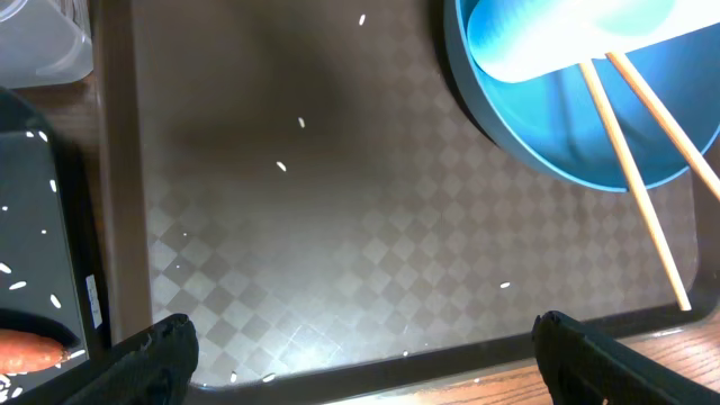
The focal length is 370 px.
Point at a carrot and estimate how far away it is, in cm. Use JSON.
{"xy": [30, 352], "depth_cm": 15.8}
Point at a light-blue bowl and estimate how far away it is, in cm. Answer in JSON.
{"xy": [536, 114], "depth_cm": 24.5}
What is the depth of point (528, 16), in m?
0.173
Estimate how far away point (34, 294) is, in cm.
17.0
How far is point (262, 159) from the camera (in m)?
0.201
